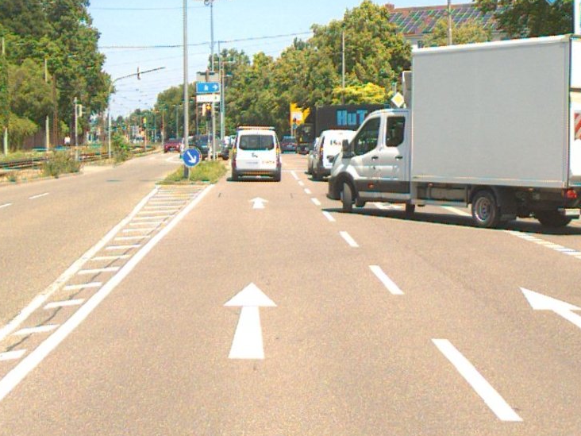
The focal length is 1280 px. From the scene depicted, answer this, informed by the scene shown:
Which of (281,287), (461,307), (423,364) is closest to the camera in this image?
(423,364)

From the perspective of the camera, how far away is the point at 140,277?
14.4 metres

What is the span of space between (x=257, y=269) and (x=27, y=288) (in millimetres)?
3138

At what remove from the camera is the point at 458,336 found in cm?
1037

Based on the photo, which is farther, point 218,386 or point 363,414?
point 218,386

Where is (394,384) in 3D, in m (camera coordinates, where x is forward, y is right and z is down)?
(8.31, 0.67, 1.02)

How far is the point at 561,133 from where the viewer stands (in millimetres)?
22431

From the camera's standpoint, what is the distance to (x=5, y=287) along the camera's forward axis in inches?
540

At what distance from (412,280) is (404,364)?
224 inches

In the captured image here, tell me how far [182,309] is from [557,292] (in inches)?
164

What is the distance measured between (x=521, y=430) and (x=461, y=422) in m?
0.33

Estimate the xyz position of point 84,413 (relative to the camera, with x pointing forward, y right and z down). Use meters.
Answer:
(7.37, -1.17, 1.06)

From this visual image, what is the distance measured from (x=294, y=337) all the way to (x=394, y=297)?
279cm

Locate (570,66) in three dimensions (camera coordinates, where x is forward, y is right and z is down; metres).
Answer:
(22.24, 4.87, -2.52)

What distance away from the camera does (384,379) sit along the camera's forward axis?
8.44 metres

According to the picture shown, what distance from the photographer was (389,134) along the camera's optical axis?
2687 cm

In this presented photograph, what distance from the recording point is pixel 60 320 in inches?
441

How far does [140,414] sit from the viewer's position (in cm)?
726

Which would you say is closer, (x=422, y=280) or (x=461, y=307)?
(x=461, y=307)

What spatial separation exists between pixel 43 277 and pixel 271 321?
4262 mm

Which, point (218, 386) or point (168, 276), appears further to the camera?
point (168, 276)

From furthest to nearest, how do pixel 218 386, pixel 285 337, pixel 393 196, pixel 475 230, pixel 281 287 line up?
pixel 393 196
pixel 475 230
pixel 281 287
pixel 285 337
pixel 218 386

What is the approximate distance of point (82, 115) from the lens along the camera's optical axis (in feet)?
219
